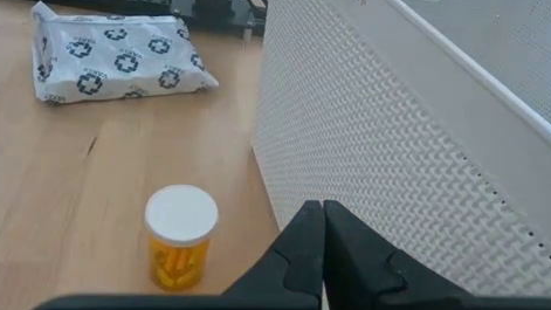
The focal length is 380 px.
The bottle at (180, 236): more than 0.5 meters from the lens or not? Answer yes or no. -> no
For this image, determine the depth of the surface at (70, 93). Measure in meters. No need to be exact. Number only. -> 0.37
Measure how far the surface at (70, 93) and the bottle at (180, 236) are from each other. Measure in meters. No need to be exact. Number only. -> 0.23
